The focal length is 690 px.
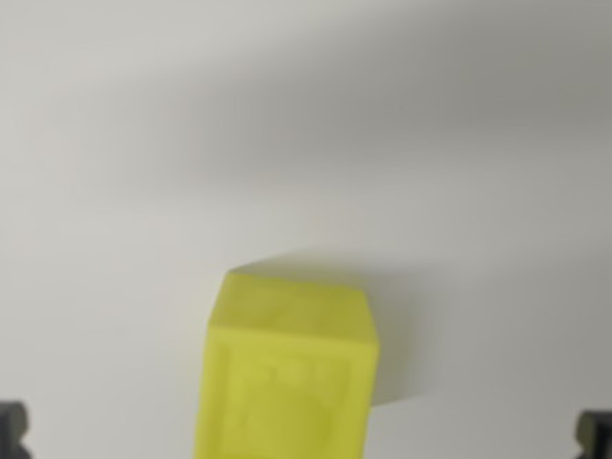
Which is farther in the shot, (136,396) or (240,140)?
(136,396)

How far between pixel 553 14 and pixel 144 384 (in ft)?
0.664

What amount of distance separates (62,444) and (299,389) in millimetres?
118

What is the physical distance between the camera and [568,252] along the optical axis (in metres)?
0.259

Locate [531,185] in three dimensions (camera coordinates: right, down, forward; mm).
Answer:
(82, -16, 253)

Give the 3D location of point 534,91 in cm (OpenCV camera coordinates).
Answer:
(8.0, -4.8, 24.4)

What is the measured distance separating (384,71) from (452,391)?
4.97 inches

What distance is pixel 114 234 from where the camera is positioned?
0.846 ft

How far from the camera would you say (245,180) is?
252 mm

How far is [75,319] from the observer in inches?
10.48

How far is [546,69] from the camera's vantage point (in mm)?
243

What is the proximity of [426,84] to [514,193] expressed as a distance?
5.2 cm

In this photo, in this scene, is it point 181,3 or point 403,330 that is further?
point 403,330

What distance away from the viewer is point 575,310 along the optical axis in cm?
26.4

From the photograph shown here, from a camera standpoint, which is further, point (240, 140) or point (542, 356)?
point (542, 356)

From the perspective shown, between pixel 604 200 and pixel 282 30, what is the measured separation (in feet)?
0.430

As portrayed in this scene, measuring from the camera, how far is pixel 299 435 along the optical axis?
223 millimetres

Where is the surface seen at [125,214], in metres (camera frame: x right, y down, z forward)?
(-0.067, -0.006, 0.256)

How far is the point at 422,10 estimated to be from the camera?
9.37 inches

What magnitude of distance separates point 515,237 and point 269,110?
0.335ft

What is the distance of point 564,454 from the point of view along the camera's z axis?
279 millimetres
